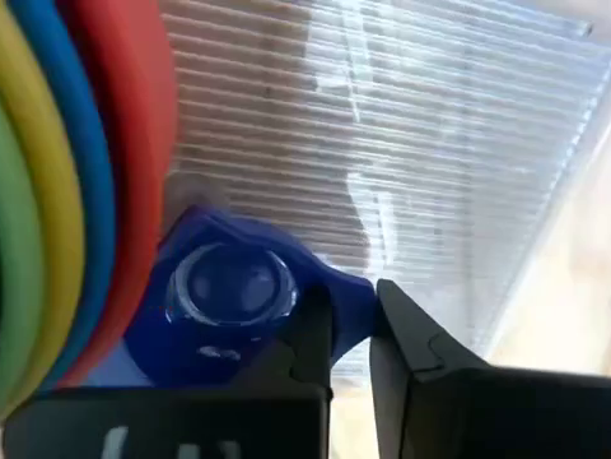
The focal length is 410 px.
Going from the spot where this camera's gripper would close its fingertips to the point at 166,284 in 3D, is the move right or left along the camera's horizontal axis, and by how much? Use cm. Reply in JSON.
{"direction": "left", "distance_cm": 4.0}

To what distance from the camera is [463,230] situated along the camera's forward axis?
0.118m

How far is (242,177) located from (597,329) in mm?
136

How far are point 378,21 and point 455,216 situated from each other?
0.055 meters

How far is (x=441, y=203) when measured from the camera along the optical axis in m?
0.113

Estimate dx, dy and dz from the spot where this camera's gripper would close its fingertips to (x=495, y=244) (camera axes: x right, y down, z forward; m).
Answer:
(0.048, -0.015, 0.013)

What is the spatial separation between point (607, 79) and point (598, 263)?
2.29 inches

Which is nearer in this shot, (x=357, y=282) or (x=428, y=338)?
(x=428, y=338)

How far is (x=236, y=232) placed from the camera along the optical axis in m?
0.094

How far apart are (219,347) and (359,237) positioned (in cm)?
4.6

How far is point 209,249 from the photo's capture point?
0.094 metres

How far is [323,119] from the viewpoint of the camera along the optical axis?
9.7 centimetres

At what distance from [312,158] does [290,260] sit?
2.6 centimetres

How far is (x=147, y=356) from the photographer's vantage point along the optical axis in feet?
0.318

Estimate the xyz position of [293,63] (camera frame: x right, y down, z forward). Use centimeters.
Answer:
(-0.3, -3.7, 9.1)

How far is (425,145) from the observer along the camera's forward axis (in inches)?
4.12

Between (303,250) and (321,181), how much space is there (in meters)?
0.019

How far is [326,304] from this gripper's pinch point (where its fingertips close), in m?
0.019

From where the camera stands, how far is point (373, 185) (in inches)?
4.20

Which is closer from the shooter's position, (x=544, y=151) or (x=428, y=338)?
(x=428, y=338)

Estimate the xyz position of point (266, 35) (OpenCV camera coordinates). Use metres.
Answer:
(-0.008, -0.041, 0.087)

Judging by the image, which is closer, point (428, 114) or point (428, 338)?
point (428, 338)

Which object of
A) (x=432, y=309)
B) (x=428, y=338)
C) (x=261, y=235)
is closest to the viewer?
(x=428, y=338)

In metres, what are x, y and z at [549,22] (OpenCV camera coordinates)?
(0.057, -0.049, 0.097)

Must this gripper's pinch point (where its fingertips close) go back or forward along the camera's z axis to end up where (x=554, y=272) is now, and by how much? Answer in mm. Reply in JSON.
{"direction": "forward", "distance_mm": 21}

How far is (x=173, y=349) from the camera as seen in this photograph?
0.321ft

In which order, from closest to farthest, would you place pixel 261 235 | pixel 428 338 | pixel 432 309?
pixel 428 338, pixel 261 235, pixel 432 309
